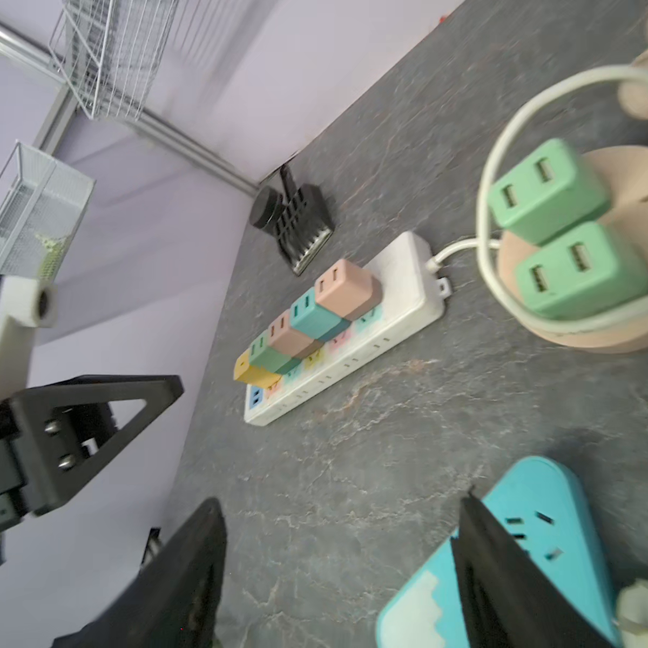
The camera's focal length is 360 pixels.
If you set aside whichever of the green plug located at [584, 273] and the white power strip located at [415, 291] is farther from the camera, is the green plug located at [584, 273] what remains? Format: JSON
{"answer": "yes"}

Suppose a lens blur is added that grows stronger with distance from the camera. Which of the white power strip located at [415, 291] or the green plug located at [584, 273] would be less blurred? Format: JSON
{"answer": "the green plug"}

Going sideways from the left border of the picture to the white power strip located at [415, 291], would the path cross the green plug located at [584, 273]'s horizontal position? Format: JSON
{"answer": "no"}

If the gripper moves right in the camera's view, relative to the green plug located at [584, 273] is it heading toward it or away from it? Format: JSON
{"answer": "toward it"}

